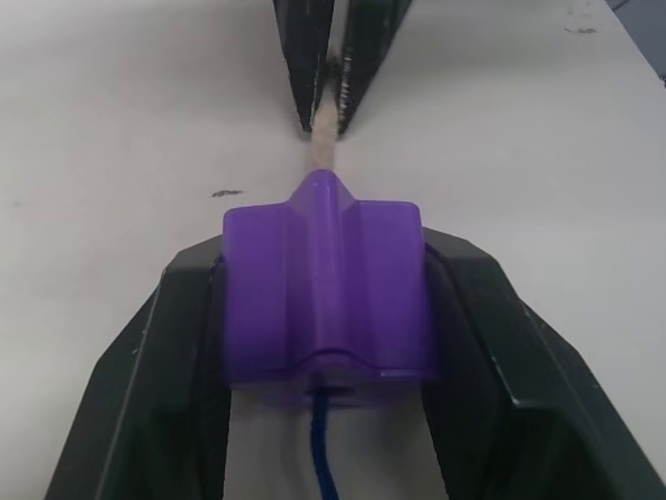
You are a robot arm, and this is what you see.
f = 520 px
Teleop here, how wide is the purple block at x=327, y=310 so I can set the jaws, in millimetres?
Around 29 mm
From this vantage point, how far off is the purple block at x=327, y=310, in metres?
Around 0.067 m
